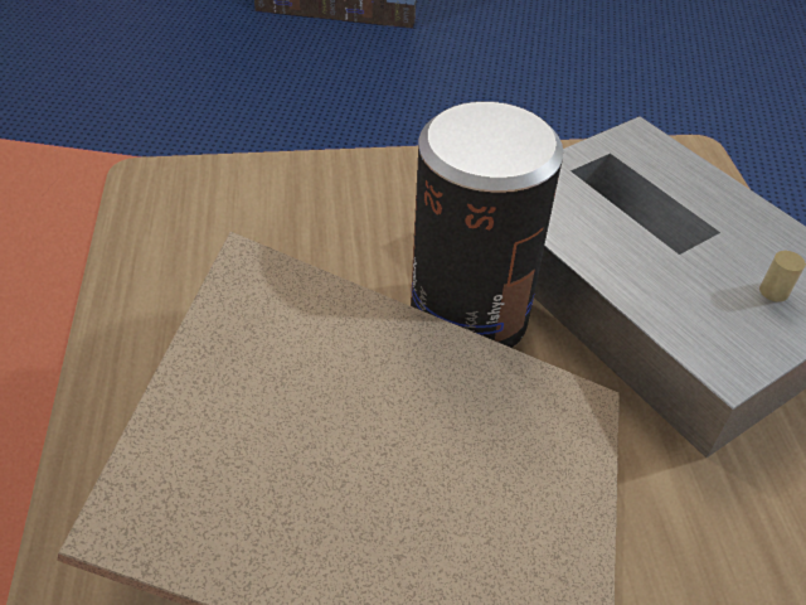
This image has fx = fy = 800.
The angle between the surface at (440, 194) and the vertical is 0 degrees.
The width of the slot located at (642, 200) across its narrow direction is 34 mm.
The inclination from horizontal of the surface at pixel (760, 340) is 0 degrees.
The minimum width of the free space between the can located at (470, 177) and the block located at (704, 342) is 9 mm.
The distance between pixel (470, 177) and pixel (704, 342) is 146 mm.
